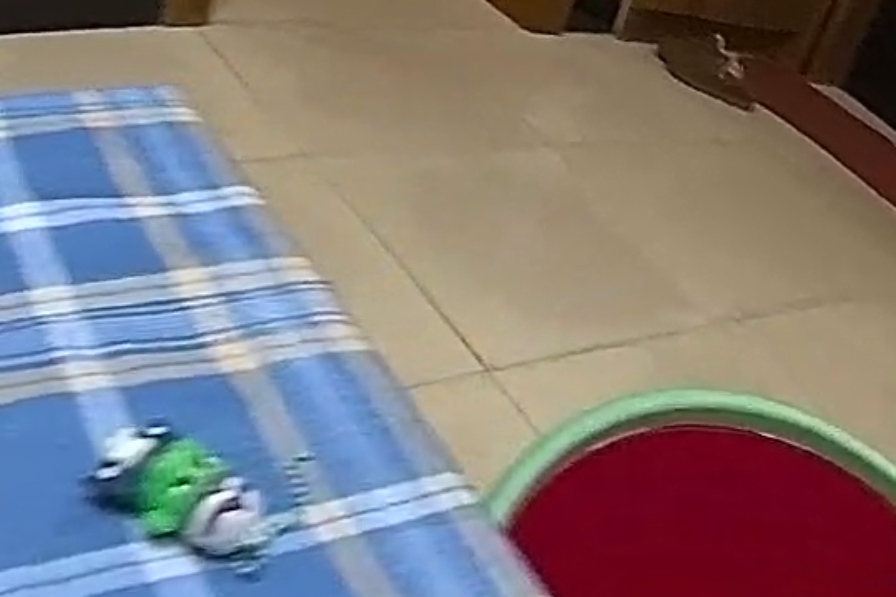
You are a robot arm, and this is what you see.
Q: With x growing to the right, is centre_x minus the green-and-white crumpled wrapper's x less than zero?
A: No
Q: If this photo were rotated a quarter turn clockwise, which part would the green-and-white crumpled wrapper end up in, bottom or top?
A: Top
